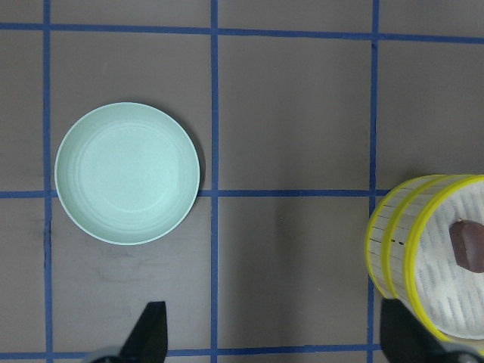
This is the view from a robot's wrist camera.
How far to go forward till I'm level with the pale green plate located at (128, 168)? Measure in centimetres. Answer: 36.2 centimeters
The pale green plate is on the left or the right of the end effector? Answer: left
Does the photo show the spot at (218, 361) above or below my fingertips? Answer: below
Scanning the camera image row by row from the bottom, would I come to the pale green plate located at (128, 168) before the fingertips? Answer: no
